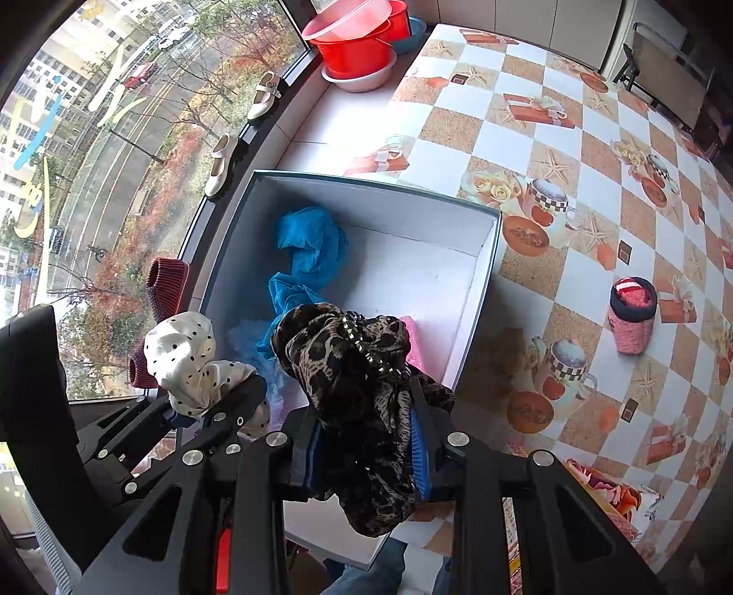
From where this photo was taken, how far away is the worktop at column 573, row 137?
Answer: roughly 235 mm
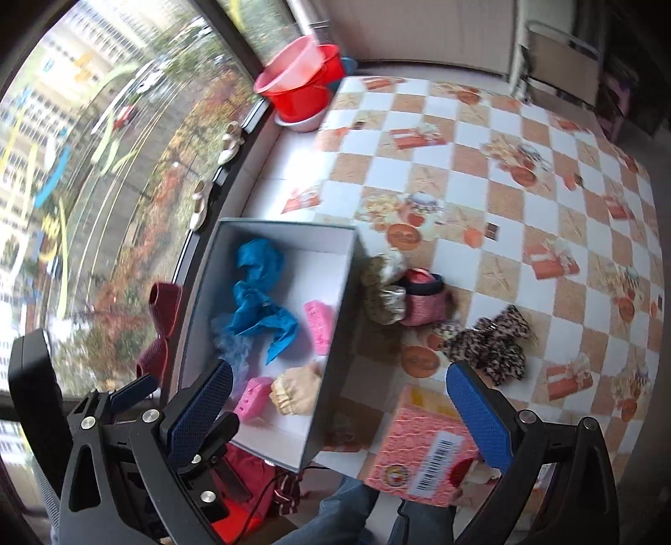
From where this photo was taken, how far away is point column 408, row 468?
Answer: roughly 159 mm
